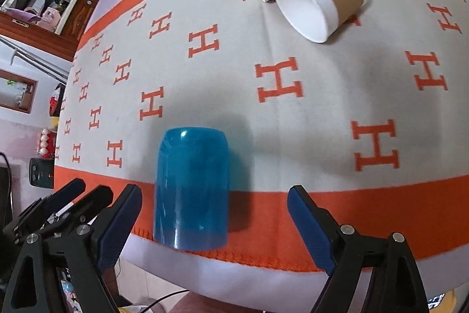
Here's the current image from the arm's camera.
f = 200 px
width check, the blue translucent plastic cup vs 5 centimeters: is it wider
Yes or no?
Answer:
Yes.
